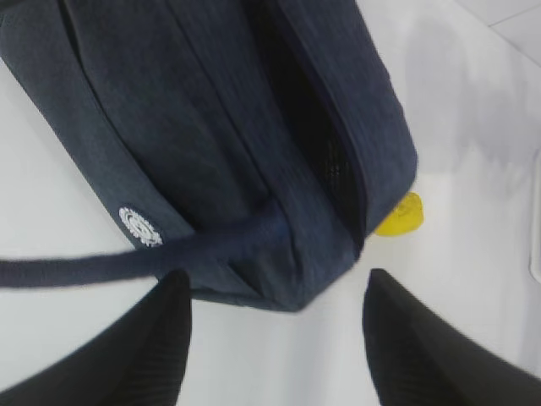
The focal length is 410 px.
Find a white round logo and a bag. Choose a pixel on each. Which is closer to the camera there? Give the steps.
White round logo: pixel (136, 223), depth ≈ 24.3 cm
Bag: pixel (233, 128), depth ≈ 14.9 cm
Comparison: 14.9 < 24.3
Closer to the camera: bag
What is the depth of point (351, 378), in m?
0.410
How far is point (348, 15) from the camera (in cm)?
16.6
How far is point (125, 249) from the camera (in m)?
0.307
